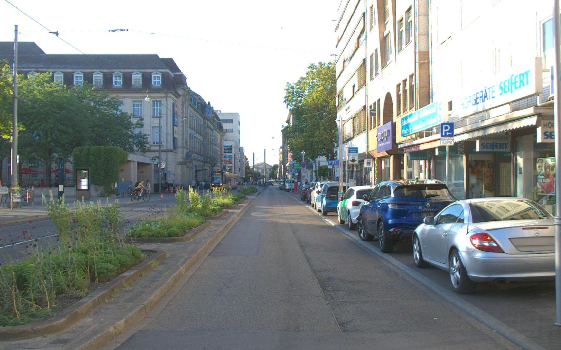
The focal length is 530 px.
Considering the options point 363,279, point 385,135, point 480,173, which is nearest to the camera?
point 363,279

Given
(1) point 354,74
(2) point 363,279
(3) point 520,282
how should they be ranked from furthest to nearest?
(1) point 354,74
(2) point 363,279
(3) point 520,282

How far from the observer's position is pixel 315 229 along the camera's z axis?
19.2 metres

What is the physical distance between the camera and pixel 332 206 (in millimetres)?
25908

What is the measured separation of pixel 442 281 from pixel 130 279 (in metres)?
4.88

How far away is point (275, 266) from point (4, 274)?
530 cm

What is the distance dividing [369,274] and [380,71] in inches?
1023

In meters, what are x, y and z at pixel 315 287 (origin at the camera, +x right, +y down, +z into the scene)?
(0.53, 1.66, 8.26)

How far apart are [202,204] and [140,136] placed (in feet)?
192

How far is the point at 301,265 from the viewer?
10440 mm

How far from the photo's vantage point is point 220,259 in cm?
1115

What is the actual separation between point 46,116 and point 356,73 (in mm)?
34550

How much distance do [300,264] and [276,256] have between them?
3.48 feet

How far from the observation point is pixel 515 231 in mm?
7119

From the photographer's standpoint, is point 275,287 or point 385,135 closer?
point 275,287

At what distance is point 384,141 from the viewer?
104 feet

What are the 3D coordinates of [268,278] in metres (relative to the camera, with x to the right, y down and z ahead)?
(-0.21, 1.66, 8.99)

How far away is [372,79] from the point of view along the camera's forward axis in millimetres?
37732

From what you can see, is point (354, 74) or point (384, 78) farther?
point (354, 74)

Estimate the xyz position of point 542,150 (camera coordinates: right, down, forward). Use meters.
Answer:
(8.24, -0.74, 16.63)

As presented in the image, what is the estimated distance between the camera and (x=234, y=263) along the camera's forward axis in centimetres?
1059

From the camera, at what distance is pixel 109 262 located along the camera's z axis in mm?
8000

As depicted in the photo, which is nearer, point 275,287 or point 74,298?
point 74,298
